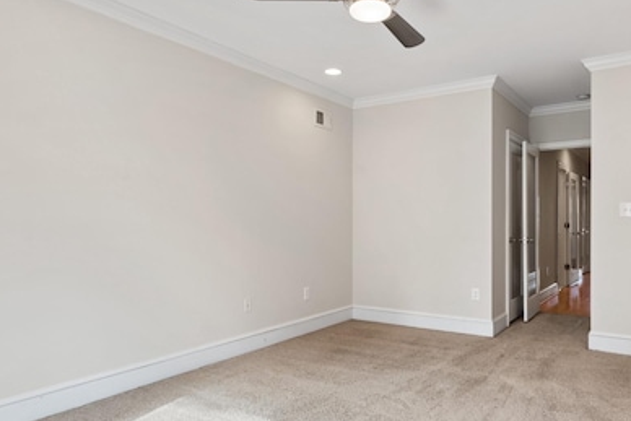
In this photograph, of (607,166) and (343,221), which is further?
(343,221)

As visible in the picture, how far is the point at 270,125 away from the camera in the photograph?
436 centimetres

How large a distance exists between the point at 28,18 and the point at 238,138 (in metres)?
1.60

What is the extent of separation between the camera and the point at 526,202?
5032mm

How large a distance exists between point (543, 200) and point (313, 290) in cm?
379

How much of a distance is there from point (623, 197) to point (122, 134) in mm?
3947

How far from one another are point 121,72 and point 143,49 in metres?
0.26

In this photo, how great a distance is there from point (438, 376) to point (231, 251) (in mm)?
1957

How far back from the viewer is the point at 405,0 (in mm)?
2926

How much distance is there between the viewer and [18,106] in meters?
2.84

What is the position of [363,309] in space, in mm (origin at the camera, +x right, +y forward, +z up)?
(577, 5263, -1151)

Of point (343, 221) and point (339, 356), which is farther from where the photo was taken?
point (343, 221)

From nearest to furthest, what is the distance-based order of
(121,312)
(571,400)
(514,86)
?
(571,400) < (121,312) < (514,86)

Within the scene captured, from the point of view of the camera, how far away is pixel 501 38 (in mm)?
3405

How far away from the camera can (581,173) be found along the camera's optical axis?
29.2ft

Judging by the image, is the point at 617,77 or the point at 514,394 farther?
the point at 617,77

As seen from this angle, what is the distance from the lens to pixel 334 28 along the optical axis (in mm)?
3405

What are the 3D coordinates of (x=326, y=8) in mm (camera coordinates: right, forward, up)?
(88, 3105, 1335)

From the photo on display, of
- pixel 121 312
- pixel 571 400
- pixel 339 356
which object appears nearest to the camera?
pixel 571 400

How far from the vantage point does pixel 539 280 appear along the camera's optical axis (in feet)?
19.4

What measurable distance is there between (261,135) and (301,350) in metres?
1.96

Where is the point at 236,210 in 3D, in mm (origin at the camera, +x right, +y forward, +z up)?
(-644, 4039, -5)

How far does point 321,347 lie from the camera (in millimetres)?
4196
